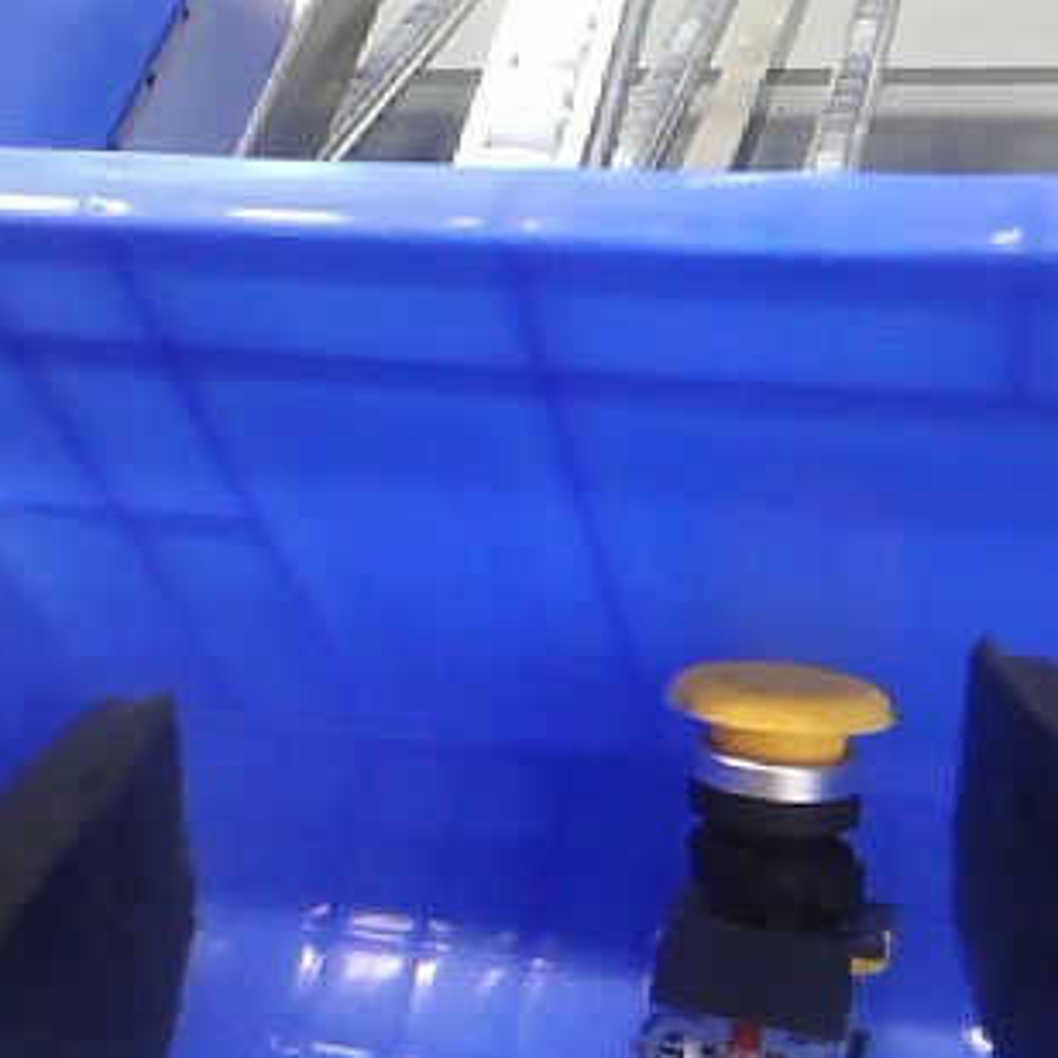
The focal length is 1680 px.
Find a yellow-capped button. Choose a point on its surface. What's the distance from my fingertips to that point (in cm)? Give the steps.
Where the fingertips would meet: at (569, 802), depth ≈ 11.7 cm
Yellow-capped button: at (764, 709), depth ≈ 26.7 cm
Ahead = object depth - fingertip depth = 26.7 - 11.7 = 15.0 cm
Right of the fingertips ≈ 3.2 cm
Down from the fingertips ≈ 2.6 cm
Total distance = sqrt(ahead^2 + right^2 + down^2) = sqrt(15.0^2 + 3.2^2 + 2.6^2) = 15.6 cm
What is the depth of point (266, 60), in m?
0.504
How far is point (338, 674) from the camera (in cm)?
32.6
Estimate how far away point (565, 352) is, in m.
0.235
